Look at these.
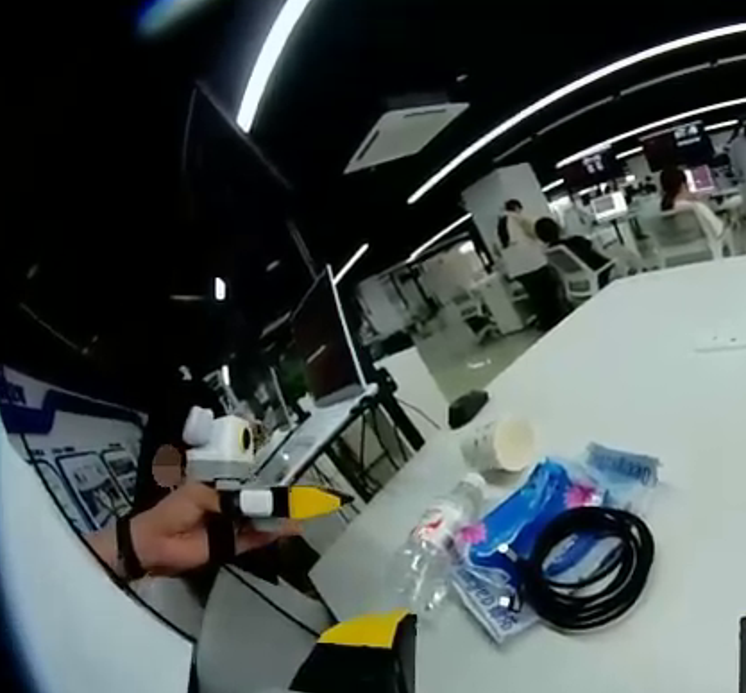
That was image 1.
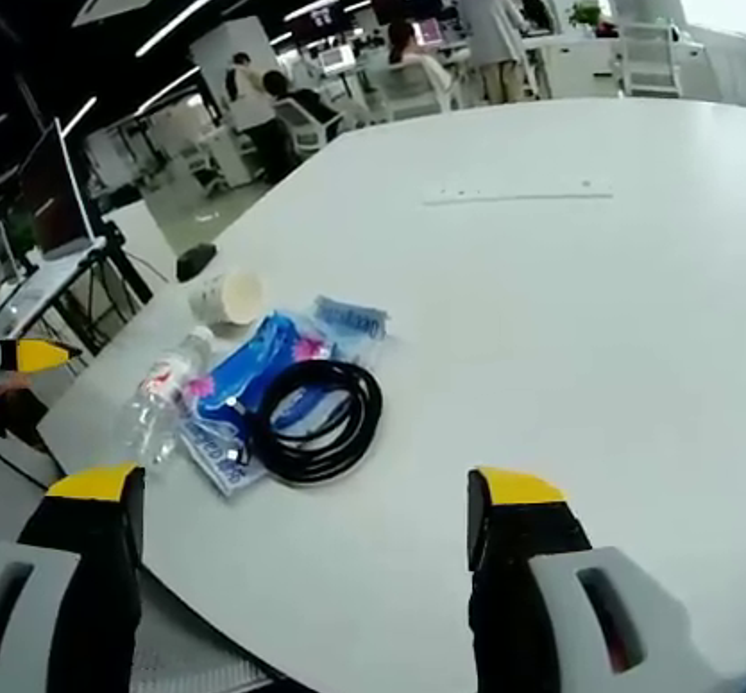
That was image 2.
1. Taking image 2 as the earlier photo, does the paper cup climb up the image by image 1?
no
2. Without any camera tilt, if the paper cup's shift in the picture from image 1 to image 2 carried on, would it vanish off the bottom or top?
top
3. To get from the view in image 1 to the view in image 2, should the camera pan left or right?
right
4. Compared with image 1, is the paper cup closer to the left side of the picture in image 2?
yes
